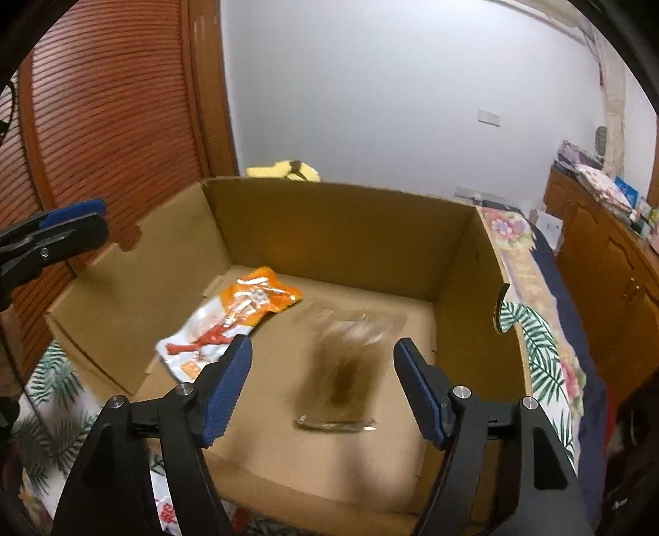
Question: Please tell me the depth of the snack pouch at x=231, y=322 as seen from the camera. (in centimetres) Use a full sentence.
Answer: Measured from the camera, the snack pouch at x=231, y=322 is 24.6cm away.

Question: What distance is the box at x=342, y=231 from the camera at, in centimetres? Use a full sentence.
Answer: The distance between the lens and the box at x=342, y=231 is 25.6cm.

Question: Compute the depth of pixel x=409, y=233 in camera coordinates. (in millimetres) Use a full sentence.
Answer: Looking through the camera, pixel x=409, y=233 is about 232mm away.

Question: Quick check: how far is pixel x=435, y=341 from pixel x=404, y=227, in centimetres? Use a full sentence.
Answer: From pixel x=435, y=341 to pixel x=404, y=227 it is 11.8cm.

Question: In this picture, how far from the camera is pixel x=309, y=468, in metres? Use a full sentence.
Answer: From where the picture was taken, pixel x=309, y=468 is about 0.150m away.

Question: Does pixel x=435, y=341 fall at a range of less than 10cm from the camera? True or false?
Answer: False.

